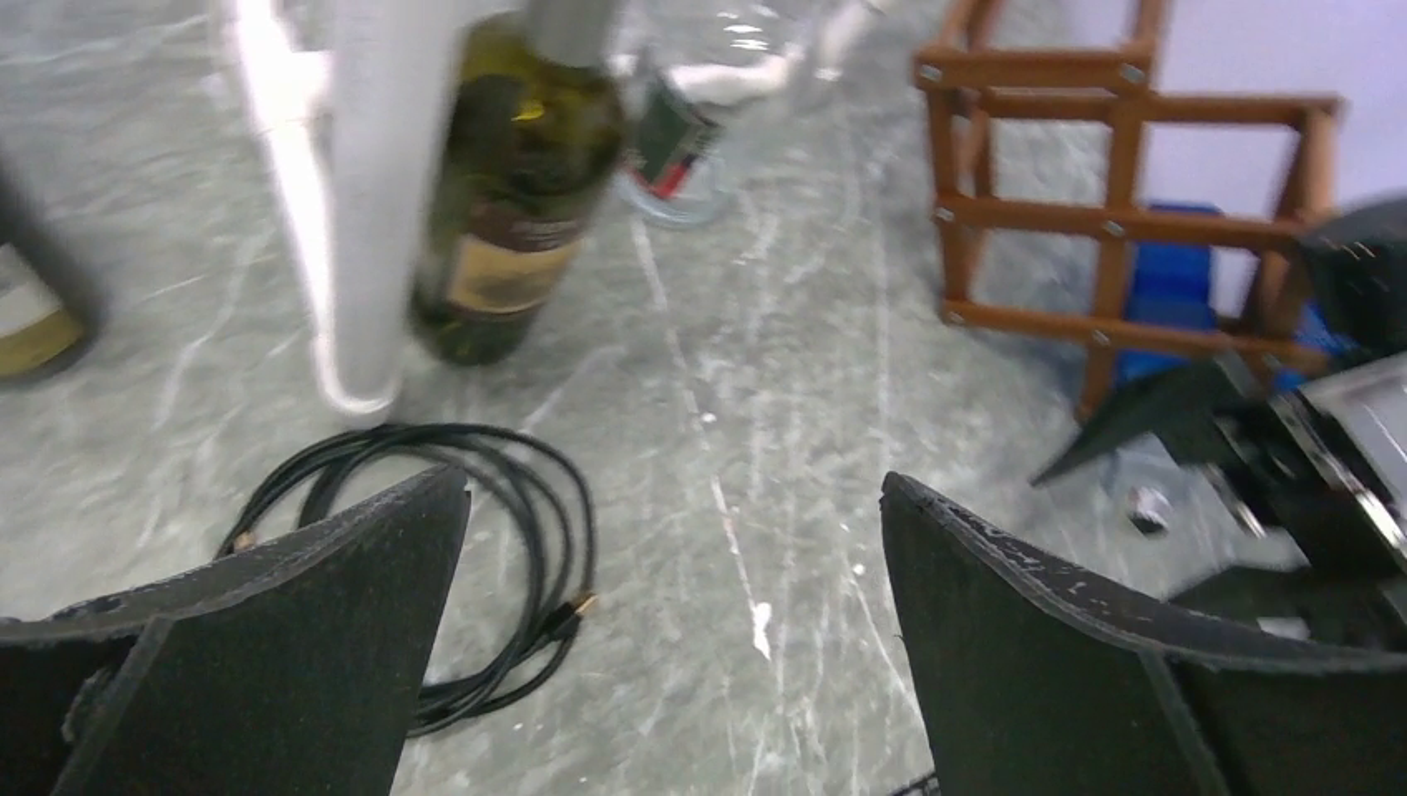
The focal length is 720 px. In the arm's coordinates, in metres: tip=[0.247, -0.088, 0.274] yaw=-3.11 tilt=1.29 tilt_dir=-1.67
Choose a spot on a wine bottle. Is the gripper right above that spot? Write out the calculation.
Wine bottle: at (535, 141)
Going straight down, the gripper lands at: (482, 604)
Offset right in the picture ≈ -0.028 m (measured in the arm's xy plane; from this camera angle, the point appears right of the landing spot)
Offset up in the picture ≈ 0.132 m
Picture right, in the arm's axes = (cos(yaw), sin(yaw)) = (cos(-3.11), sin(-3.11)) = (-1.000, -0.032)
Picture up, in the arm's axes = (-sin(yaw), cos(yaw)) = (0.032, -1.000)
Move = offset right × picture right + offset up × picture up = -0.028 × (-1.000, -0.032) + 0.132 × (0.032, -1.000) = (0.032, -0.131) m
Target = tip + move = (0.247, -0.088) + (0.032, -0.131) = (0.279, -0.219) m
Distance to move = √(0.032² + (-0.131)²) = 0.135 m
Lined up (within 0.02 m)? 0.135 ≥ 0.02, so no
